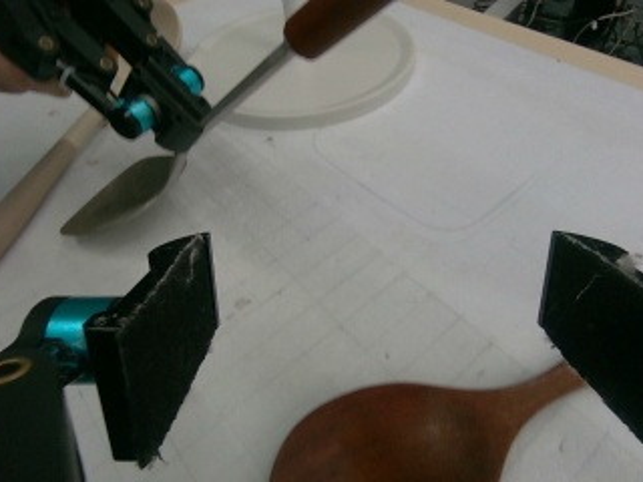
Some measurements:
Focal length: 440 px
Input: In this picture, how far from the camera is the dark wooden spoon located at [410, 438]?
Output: 17.7cm.
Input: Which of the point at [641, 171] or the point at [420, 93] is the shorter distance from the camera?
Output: The point at [641, 171].
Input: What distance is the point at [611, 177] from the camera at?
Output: 27.5cm.
